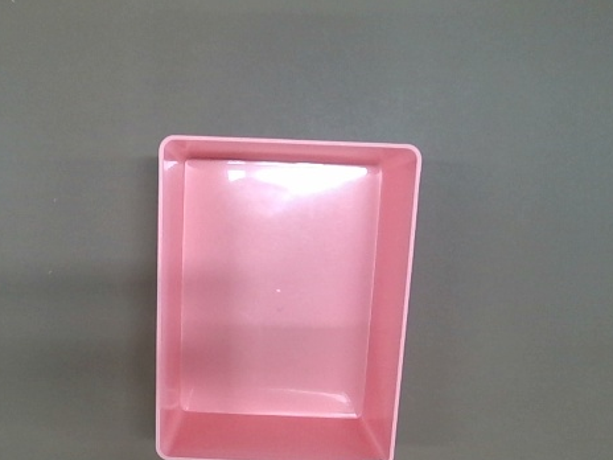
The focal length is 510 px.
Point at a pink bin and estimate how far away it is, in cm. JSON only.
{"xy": [284, 262], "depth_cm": 58.3}
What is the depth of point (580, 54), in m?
0.537
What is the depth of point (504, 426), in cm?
60.8
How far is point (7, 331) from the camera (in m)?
0.604
